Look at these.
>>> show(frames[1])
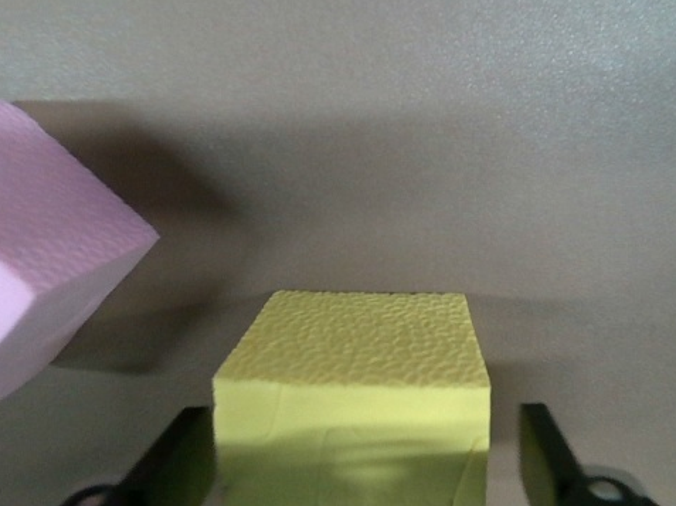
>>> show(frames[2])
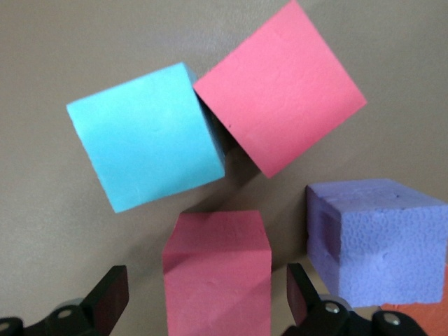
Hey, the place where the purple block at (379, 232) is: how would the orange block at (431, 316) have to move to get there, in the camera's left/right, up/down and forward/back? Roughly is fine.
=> left 6 cm; up 7 cm; back 4 cm
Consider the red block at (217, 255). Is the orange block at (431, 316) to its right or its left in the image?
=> right
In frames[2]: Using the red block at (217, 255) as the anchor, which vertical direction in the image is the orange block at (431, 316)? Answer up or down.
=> down
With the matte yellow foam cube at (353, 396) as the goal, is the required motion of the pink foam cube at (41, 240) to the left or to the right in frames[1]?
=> right
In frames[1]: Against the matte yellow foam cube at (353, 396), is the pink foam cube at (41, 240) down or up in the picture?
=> up
